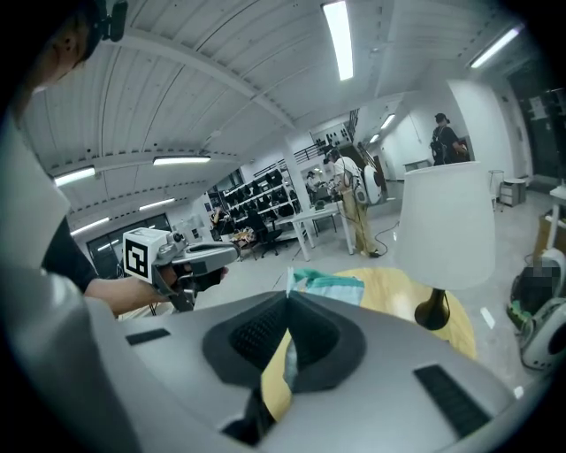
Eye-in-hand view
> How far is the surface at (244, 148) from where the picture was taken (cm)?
It's 354.7 cm away.
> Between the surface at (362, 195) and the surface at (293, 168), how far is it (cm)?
Best guess: 231.8 cm.
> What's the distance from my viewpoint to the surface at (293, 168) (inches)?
It's 130.7 in away.
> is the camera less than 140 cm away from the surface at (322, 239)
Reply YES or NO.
NO.
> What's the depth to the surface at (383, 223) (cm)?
Around 248.2 cm.
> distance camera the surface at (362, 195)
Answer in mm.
The surface at (362, 195) sits about 1432 mm away.
